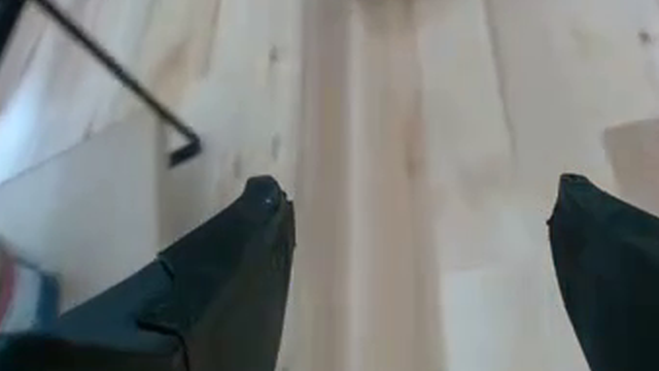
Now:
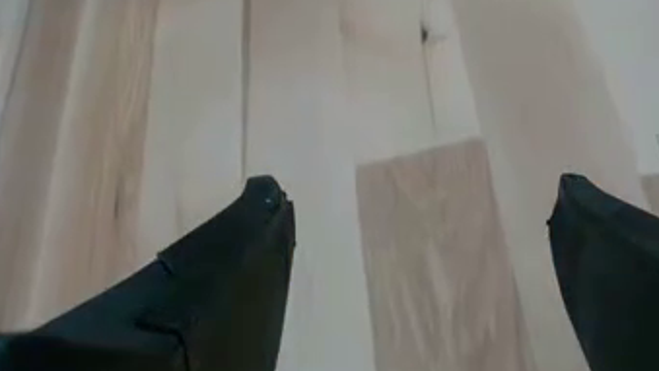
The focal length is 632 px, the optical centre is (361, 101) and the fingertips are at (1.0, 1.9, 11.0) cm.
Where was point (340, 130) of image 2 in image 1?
[585, 105]
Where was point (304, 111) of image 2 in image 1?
[552, 94]
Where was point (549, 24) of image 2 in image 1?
out of view
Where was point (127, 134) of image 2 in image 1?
[407, 117]
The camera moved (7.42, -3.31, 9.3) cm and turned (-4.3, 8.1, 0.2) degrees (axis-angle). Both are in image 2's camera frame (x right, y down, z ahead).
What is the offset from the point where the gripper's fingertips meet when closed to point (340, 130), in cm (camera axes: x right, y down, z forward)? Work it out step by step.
Same point in image 1: (585, 105)
Lens distortion: small
With the camera's turn undone = (585, 105) rotated by (4.3, -8.1, -0.2) degrees = (489, 58)
Parallax in x = 489 - 340 = 149 px
Pixels from centre = 489 - 361 = 128 px
Depth = (focal length * move right - pixels from centre * move ahead) / parallax = (632 * 7.42 - 128 * 9.3) / 149 = (4689.44 - 1190.4) / 149 = 3499.04 / 149 = 23.5 cm
Right of the camera = (x - centre x) * depth / focal length = (340 - 361) * 23.5 / 632 = -0.8 cm
Down from the camera = (y - centre y) * depth / focal length = (130 - 101) * 23.5 / 632 = 1.1 cm
Offset = (right, down, depth) - fingertips = (-0.8, 1.1, 23.5) - (1.0, 1.9, 11.0) = (-1.8, -0.8, 12.5) cm
Would the fingertips close on that exact spot? no
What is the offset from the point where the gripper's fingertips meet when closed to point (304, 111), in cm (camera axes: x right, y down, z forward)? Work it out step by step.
Same point in image 1: (552, 94)
Lens distortion: small
With the camera's turn undone = (552, 94) rotated by (4.3, -8.1, -0.2) degrees = (458, 47)
Parallax in x = 458 - 304 = 154 px
Pixels from centre = 458 - 361 = 97 px
Depth = (focal length * move right - pixels from centre * move ahead) / parallax = (632 * 7.42 - 97 * 9.3) / 154 = (4689.44 - 902.1) / 154 = 3787.34 / 154 = 24.6 cm
Right of the camera = (x - centre x) * depth / focal length = (304 - 361) * 24.6 / 632 = -2.2 cm
Down from the camera = (y - centre y) * depth / focal length = (111 - 101) * 24.6 / 632 = 0.4 cm
Offset = (right, down, depth) - fingertips = (-2.2, 0.4, 24.6) - (1.0, 1.9, 11.0) = (-3.2, -1.5, 13.6) cm
Would the fingertips close on that exact spot? no
